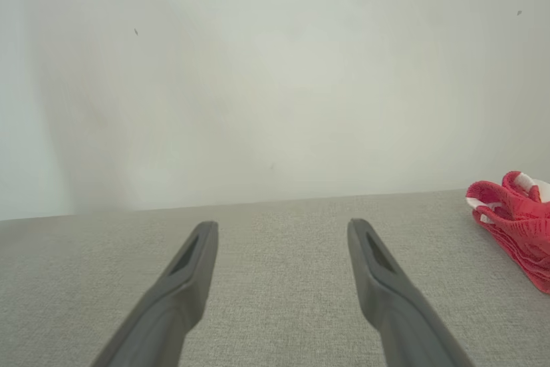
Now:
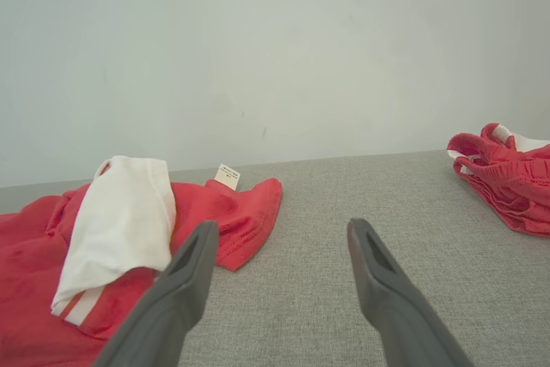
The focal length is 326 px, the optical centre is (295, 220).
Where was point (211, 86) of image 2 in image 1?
[222, 123]
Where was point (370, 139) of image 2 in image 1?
[382, 175]
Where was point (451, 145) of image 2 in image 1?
[470, 192]
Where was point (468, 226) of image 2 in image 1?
[493, 285]
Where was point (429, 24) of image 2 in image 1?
[441, 63]
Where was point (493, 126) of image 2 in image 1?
[515, 174]
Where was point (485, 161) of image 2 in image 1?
[509, 213]
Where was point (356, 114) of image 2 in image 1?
[367, 150]
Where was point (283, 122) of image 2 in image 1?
[293, 157]
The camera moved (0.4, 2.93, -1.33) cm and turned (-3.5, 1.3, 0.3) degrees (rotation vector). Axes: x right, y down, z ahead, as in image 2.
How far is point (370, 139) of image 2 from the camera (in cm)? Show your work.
Same point in image 1: (382, 175)
Lens distortion: small
Corrected for the turn = (382, 175) rotated by (3.5, -1.3, -0.3) degrees = (375, 154)
Disparity in y = 154 − 139 = 15 px
Pixels from centre = 154 − 220 = -66 px
Depth = (focal length × move down − pixels from centre × move ahead) / disparity = (326 × 2.93 − (-66) × (-1.33)) / 15 = (955.18 − 87.78) / 15 = 867.4 / 15 = 57.8 cm
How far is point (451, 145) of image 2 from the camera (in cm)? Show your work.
Same point in image 1: (470, 192)
Lens distortion: small
Corrected for the turn = (470, 192) rotated by (3.5, -1.3, -0.3) degrees = (462, 171)
Disparity in y = 171 − 145 = 26 px
Pixels from centre = 171 − 220 = -49 px
Depth = (focal length × move down − pixels from centre × move ahead) / disparity = (326 × 2.93 − (-49) × (-1.33)) / 26 = (955.18 − 65.17) / 26 = 890.01 / 26 = 34.2 cm
